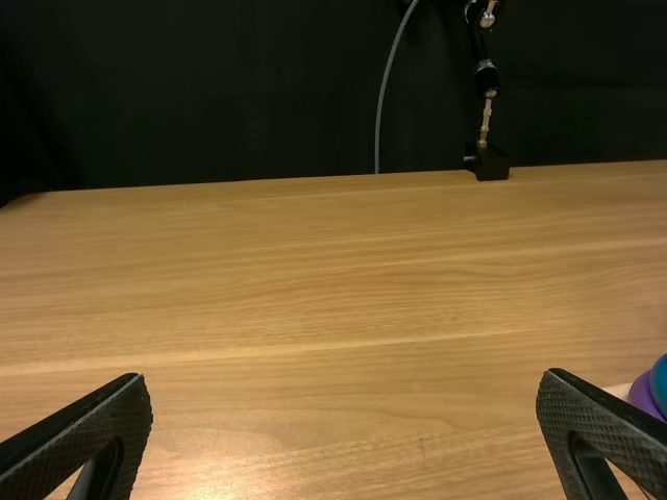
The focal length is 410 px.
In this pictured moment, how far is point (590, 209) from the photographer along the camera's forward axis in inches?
19.59

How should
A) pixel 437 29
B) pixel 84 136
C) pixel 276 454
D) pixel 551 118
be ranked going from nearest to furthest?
pixel 276 454 → pixel 437 29 → pixel 84 136 → pixel 551 118

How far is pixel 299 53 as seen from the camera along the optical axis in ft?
1.988

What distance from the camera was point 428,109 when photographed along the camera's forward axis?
65.7 cm

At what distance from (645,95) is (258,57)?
642mm

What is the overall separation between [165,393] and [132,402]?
228 millimetres

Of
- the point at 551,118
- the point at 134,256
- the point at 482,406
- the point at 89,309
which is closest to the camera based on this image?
the point at 482,406

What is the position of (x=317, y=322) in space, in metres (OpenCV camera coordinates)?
(-0.016, 0.061, 0.334)

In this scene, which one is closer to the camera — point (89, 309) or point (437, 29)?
point (89, 309)

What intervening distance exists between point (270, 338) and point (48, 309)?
20.6cm

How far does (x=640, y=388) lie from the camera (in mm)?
226

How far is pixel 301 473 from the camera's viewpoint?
22.6 centimetres

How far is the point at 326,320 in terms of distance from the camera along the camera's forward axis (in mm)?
337

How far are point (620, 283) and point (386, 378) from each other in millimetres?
248

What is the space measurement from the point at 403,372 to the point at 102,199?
486 mm

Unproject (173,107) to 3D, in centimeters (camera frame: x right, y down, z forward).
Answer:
(-25.4, -21.8, 63.0)

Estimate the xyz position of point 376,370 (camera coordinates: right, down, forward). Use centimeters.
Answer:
(2.8, 8.7, 29.0)

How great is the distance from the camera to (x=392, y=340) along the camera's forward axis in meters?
0.316

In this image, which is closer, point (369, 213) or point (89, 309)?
point (89, 309)

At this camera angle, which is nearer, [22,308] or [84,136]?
[22,308]

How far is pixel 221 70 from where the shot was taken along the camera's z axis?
609mm

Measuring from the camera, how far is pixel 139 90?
61.3cm

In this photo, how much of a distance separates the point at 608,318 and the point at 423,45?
1.532 feet
